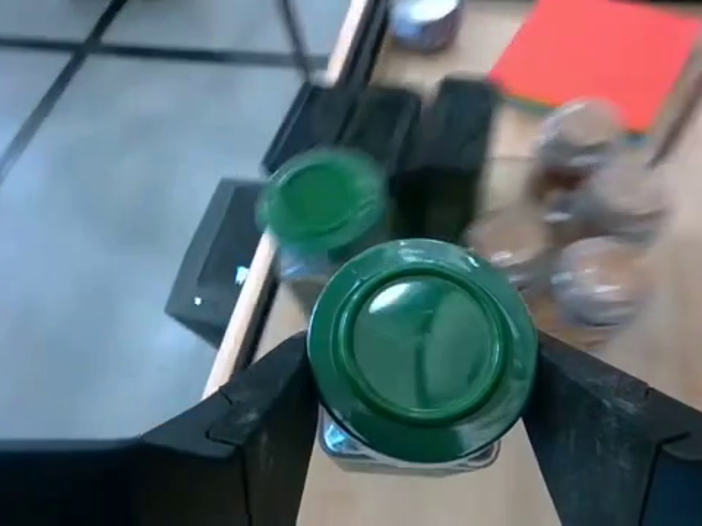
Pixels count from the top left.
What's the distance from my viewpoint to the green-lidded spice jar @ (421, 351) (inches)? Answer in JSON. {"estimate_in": 3.4}
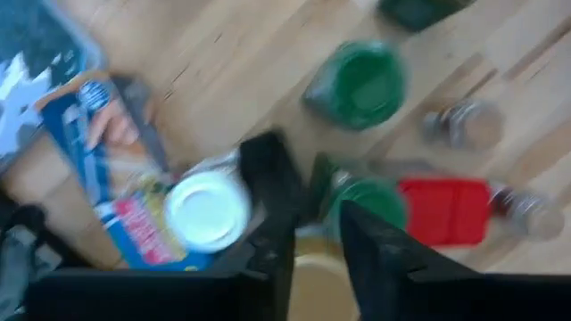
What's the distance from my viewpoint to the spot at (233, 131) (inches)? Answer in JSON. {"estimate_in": 10.2}
